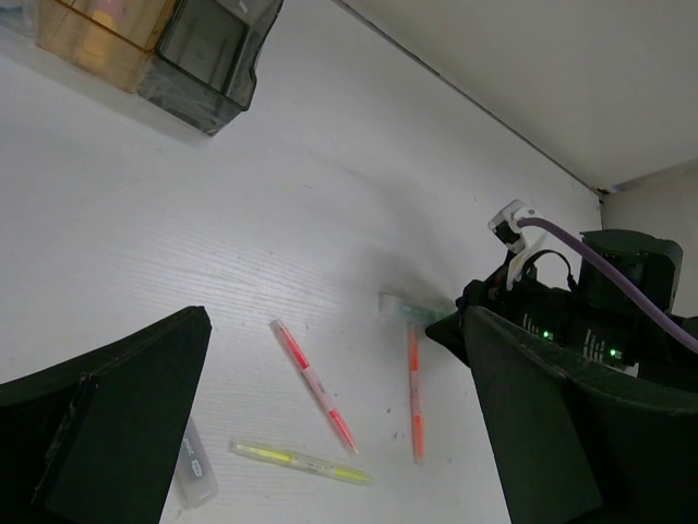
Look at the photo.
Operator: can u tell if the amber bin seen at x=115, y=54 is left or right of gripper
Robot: For the amber bin seen at x=115, y=54, it's left.
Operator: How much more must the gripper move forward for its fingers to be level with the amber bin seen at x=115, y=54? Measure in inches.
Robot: 9.9 inches.
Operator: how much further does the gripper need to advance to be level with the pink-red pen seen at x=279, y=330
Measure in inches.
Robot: 4.9 inches forward.
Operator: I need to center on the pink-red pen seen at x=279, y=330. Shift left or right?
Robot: Confirmed: left.
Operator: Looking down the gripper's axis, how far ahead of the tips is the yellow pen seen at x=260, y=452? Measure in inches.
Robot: The yellow pen seen at x=260, y=452: 1.0 inches.
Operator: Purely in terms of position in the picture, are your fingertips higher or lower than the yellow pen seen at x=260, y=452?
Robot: The fingertips are higher in the picture.
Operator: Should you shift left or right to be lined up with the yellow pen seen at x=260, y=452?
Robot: Left, as far as I can tell.
